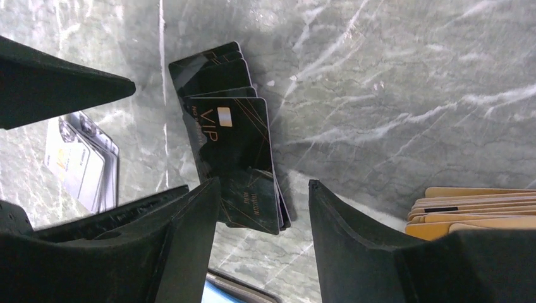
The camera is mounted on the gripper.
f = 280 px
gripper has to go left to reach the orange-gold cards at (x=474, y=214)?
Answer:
no
